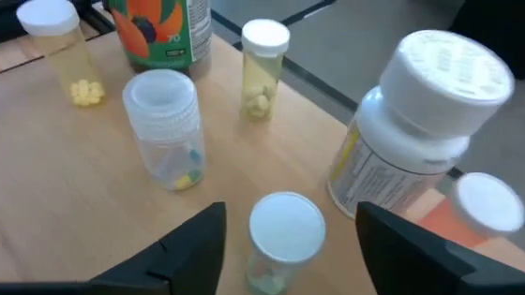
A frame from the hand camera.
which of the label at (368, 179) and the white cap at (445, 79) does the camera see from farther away The label.
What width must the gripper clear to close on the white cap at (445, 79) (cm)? Roughly 4 cm.
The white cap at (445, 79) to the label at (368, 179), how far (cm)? Roughly 6 cm.
